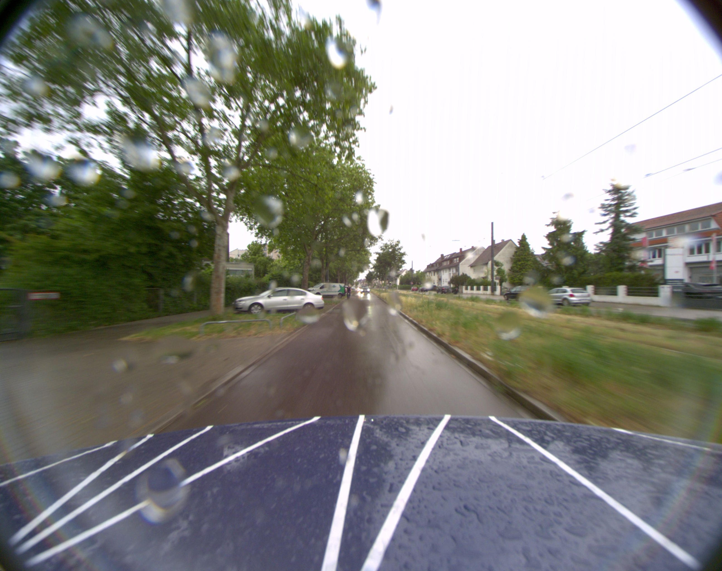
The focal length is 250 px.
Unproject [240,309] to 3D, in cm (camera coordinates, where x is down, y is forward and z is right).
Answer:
(103, 1221, -586)

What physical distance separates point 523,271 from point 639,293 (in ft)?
100

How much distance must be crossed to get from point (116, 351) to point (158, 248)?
6.30 meters

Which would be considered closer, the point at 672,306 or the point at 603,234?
the point at 672,306

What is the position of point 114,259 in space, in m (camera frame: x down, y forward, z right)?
(-1.06, 9.46, -9.23)

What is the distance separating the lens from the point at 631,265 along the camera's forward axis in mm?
20691

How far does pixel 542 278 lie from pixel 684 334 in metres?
23.1

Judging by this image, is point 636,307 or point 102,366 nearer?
point 102,366

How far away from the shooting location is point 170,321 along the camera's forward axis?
10779mm

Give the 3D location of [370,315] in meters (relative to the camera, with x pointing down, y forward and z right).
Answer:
(1.54, 14.45, 0.48)

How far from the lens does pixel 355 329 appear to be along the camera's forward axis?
9902 mm

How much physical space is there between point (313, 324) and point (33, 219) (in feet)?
68.0

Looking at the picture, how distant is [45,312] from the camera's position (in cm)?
738

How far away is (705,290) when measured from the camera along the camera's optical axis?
15271mm

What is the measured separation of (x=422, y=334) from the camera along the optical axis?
838cm

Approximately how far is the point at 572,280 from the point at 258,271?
3920 centimetres

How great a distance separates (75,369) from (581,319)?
1736cm

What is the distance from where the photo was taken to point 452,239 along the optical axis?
127ft

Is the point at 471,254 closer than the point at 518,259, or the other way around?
the point at 518,259

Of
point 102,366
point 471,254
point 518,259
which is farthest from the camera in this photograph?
point 471,254

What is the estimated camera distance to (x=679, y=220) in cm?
3747

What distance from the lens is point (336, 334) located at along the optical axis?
8757mm

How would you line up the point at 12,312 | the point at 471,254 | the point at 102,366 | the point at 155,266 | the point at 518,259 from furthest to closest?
the point at 471,254 > the point at 518,259 > the point at 155,266 > the point at 12,312 > the point at 102,366
